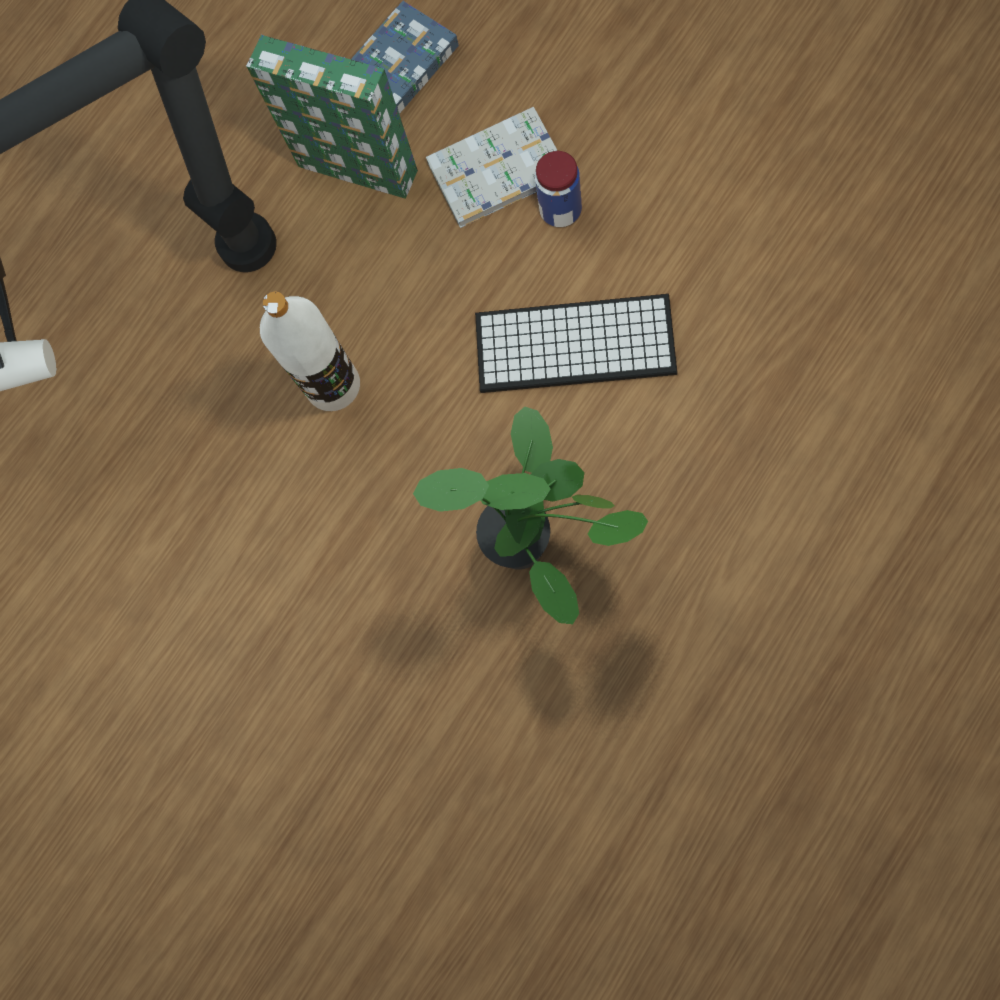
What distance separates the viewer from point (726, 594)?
1.647 meters

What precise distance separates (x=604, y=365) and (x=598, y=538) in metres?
0.438

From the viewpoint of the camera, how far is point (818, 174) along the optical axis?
5.889 feet

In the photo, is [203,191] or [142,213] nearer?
[203,191]

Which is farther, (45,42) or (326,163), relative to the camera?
(45,42)

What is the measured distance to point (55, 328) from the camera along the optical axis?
1869 mm

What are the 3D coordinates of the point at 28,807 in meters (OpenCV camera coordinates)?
(-0.691, 0.451, 1.676)

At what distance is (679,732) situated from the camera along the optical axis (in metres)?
1.606

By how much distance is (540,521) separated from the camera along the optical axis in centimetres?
150.5

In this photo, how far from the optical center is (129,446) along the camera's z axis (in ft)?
5.914

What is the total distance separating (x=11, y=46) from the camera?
79.43 inches

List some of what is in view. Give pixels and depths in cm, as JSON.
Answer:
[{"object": "keyboard", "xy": [575, 343], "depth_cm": 174.9}]

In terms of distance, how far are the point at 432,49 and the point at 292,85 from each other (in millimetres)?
350

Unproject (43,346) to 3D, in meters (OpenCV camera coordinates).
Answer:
(-0.632, -0.212, 1.583)

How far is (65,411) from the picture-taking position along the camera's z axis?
182.9 cm

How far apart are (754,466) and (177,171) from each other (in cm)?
107.0

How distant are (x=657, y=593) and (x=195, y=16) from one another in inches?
50.48

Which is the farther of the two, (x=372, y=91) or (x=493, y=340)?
(x=493, y=340)
